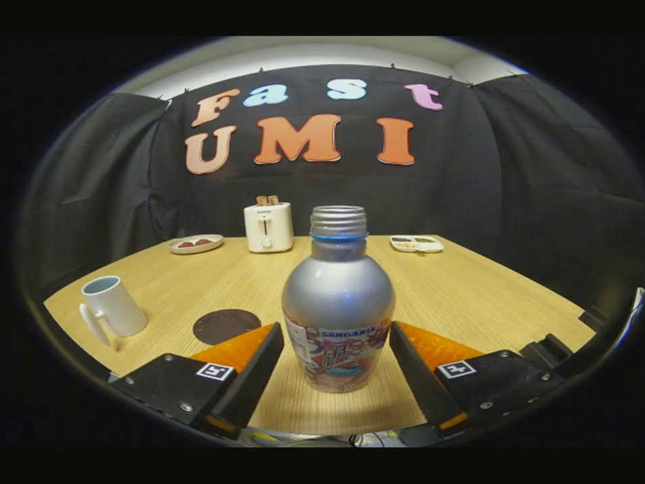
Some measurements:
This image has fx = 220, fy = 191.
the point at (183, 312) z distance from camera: 29.3 cm.
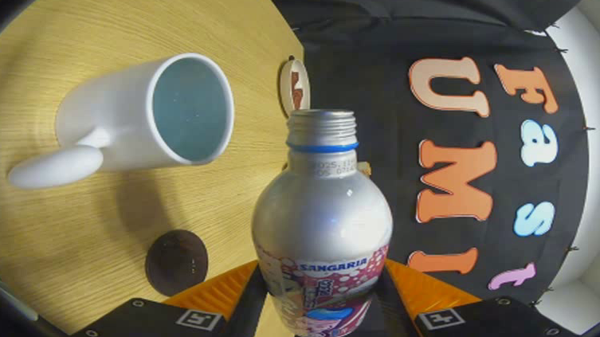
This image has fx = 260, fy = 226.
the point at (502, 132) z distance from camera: 73.5 cm.
